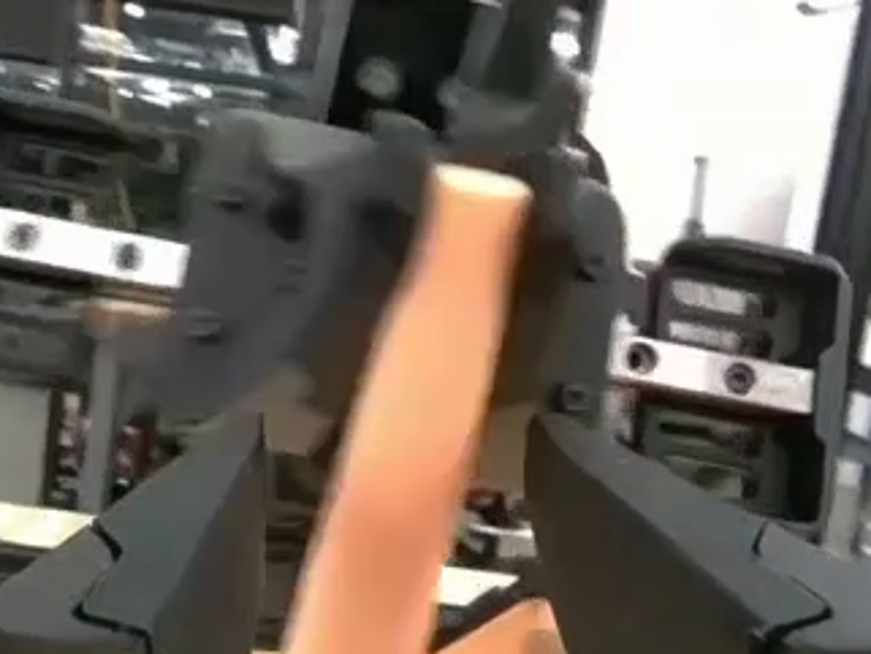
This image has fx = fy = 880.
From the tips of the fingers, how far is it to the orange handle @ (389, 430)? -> Approx. 0.3 centimetres
